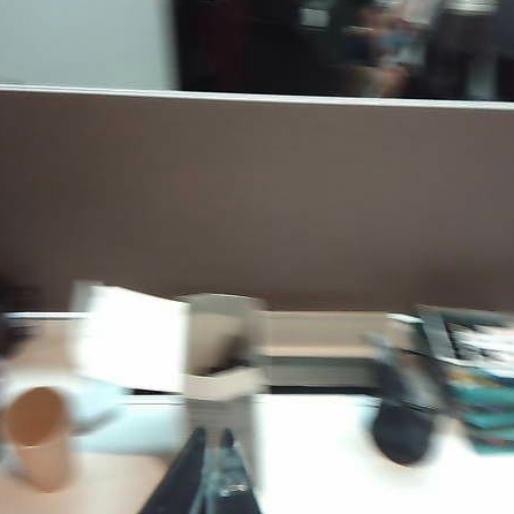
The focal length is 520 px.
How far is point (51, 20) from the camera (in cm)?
156.6
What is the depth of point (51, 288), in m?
0.720
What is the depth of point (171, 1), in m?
1.568
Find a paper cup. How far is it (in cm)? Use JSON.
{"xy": [37, 422], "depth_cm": 55.8}
